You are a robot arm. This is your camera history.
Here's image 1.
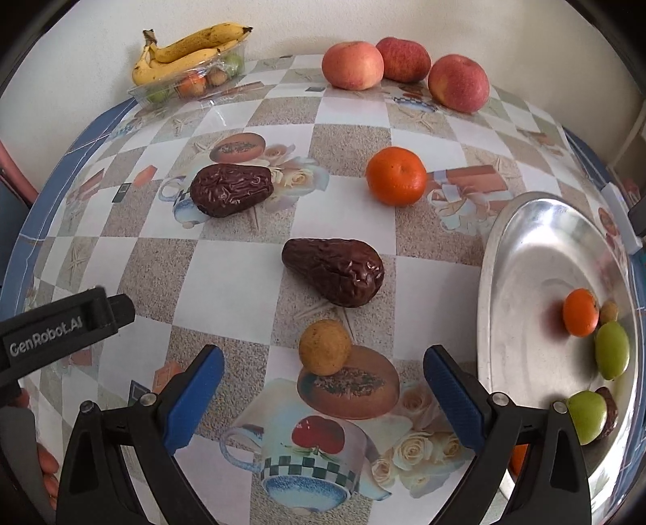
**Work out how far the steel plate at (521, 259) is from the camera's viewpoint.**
13.7 centimetres

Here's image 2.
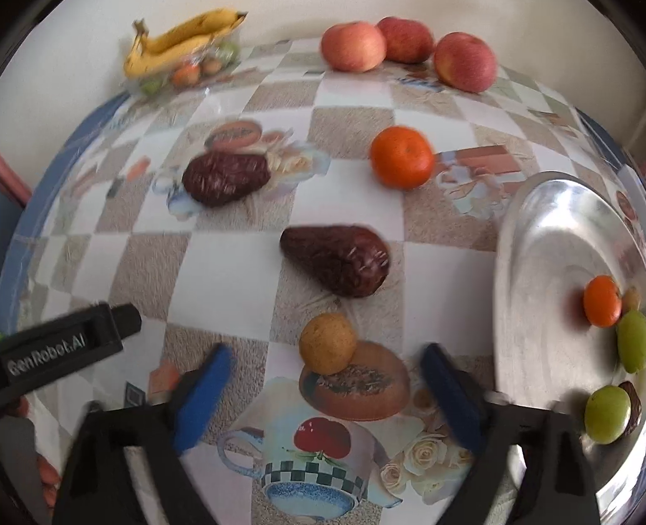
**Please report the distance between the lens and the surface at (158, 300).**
13.4 centimetres

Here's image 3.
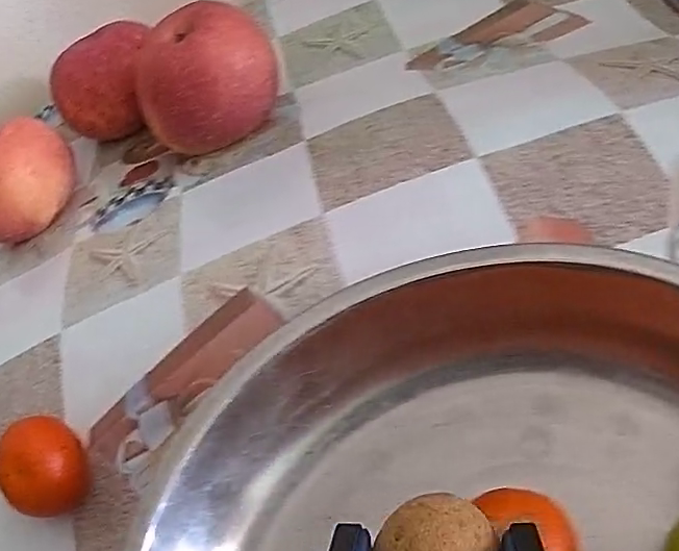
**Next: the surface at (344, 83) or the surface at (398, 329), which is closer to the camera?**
the surface at (398, 329)

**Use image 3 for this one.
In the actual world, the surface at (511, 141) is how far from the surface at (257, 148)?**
12.8 centimetres

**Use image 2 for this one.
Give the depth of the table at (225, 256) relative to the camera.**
14.3 centimetres

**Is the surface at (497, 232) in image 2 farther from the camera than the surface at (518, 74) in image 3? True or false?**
false

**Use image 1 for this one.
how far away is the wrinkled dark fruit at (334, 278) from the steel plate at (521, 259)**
14.1 centimetres

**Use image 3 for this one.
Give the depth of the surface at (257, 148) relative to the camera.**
31.9 centimetres

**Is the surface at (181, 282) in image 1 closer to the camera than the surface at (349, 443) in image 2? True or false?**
false

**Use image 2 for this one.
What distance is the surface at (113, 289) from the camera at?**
14.0 centimetres

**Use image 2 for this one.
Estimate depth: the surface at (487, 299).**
12.0 centimetres

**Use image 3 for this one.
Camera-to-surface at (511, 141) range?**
25.6 centimetres

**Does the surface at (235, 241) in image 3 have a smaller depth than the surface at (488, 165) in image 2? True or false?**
false

